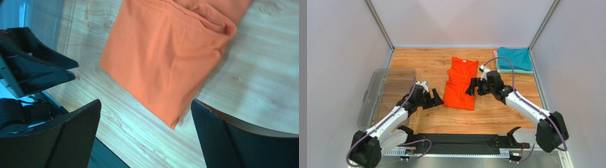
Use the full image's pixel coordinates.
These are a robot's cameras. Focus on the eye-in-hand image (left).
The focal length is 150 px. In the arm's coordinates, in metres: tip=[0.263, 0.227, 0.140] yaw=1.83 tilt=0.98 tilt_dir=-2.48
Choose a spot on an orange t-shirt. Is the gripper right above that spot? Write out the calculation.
Orange t-shirt: pixel (168, 59)
Spot straight below the gripper: (179, 93)
Error right in the picture ≈ -0.021 m
Error up in the picture ≈ 0.054 m
Picture right, in the arm's axes = (cos(yaw), sin(yaw)) = (cos(1.83), sin(1.83)) = (-0.256, 0.967)
Picture up, in the arm's axes = (-sin(yaw), cos(yaw)) = (-0.967, -0.256)
Move = error right × picture right + error up × picture up = -0.021 × (-0.256, 0.967) + 0.054 × (-0.967, -0.256) = (-0.047, -0.034) m
Goal = tip + move = (0.263, 0.227) + (-0.047, -0.034) = (0.216, 0.193) m
Distance to move = √((-0.047)² + (-0.034)²) = 0.058 m
Lined up (within 0.02 m)? 0.058 ≥ 0.02, so no
